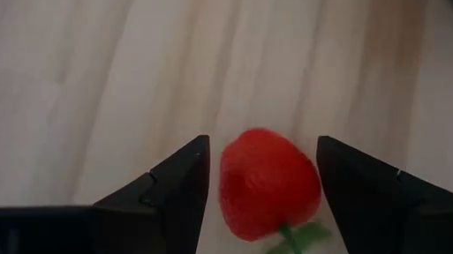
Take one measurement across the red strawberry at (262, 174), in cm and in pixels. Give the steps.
True span ~ 4.0 cm
Opposite edges: (247, 131), (281, 227)
Apparent span = sqrt((281 - 247)**2 + (227 - 131)**2) = 102 px
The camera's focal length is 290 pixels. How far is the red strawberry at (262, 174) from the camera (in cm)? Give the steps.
Depth = focal length * true span / apparent span = 290 * 4.0 / 102 = 11.4 cm
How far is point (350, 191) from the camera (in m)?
0.082
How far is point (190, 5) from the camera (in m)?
0.142
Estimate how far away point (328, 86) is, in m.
0.133
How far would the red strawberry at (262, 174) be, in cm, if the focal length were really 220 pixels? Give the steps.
Depth = focal length * true span / apparent span = 220 * 4.0 / 102 = 8.6 cm
